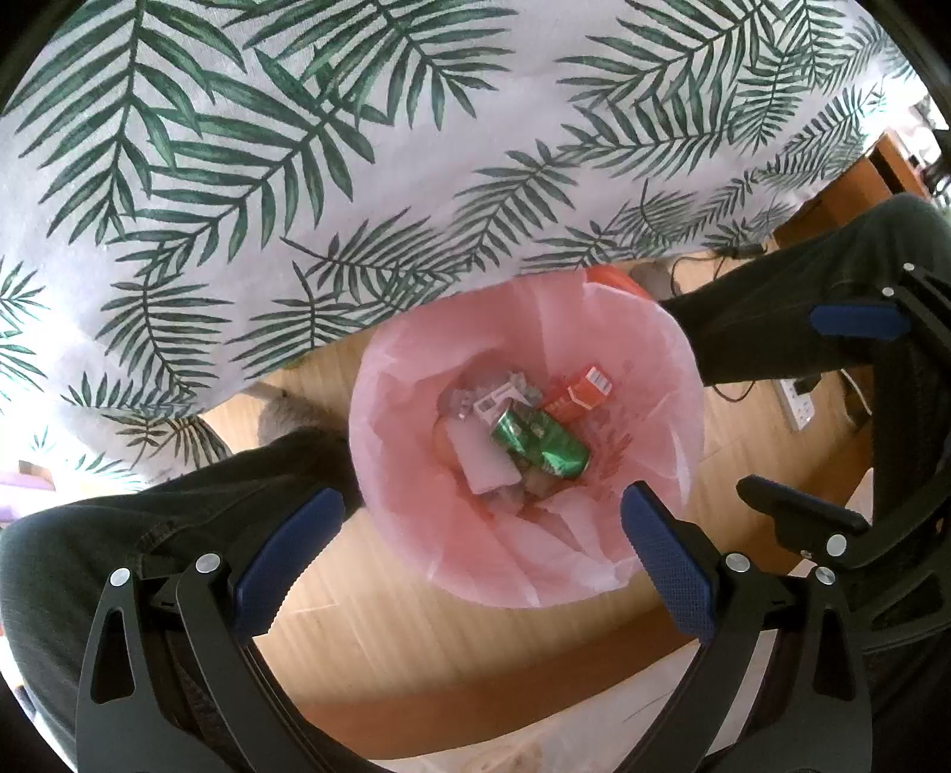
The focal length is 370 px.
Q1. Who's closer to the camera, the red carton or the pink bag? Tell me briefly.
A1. Should be the pink bag.

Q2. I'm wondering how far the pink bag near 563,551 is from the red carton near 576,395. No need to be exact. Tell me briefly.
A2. approx 19 centimeters

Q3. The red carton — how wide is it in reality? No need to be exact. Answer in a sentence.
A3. It's about 5 centimeters across.

